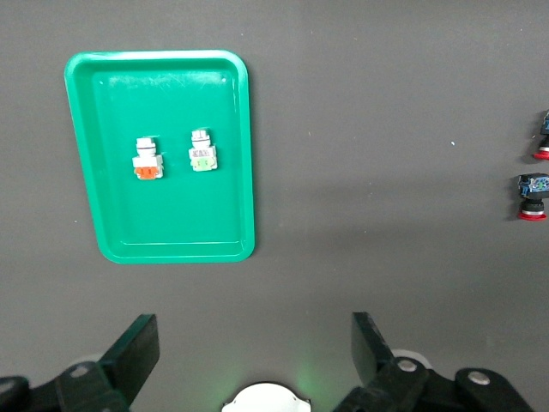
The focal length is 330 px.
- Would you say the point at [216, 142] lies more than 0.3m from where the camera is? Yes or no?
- Yes
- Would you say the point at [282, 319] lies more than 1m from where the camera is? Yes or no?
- No
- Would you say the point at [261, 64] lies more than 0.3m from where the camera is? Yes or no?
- Yes
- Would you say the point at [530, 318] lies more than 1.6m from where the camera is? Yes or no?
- No
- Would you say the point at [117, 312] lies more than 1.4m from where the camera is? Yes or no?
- No
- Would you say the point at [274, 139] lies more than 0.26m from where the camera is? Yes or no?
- Yes
